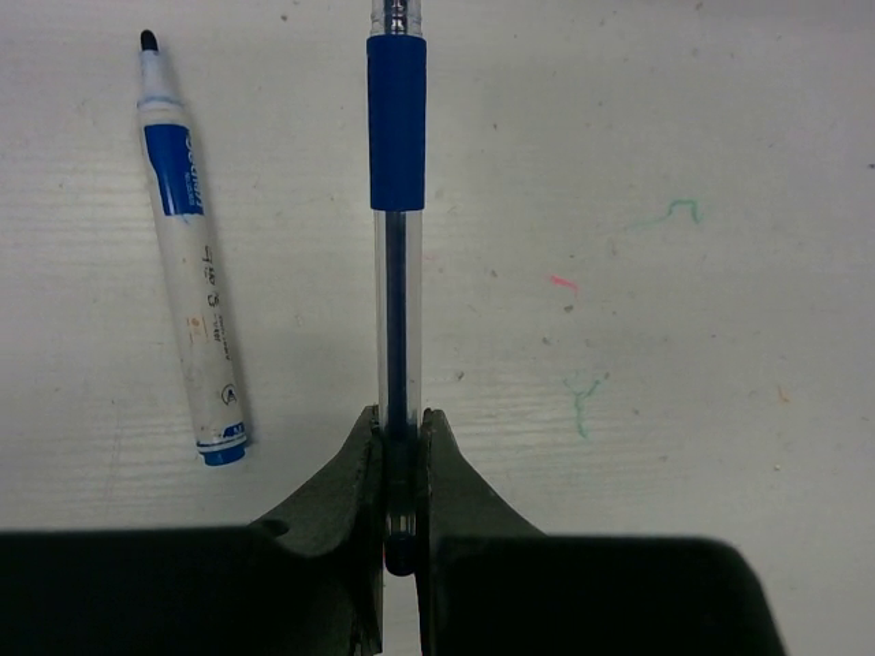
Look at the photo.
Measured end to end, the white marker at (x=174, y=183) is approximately 137 millimetres.
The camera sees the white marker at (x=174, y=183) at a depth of 162 millimetres.
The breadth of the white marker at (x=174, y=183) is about 16 millimetres.
